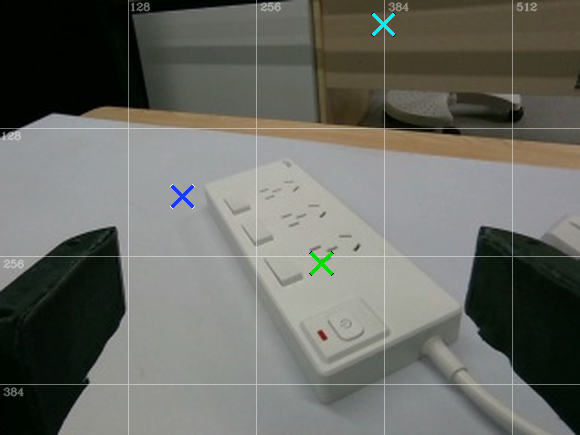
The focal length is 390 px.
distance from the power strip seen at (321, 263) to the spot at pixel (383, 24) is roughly 1306 mm
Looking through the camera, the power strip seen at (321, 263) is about 246 mm away.
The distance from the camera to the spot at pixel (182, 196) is 379 mm.
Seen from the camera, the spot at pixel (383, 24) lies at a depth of 1330 mm.
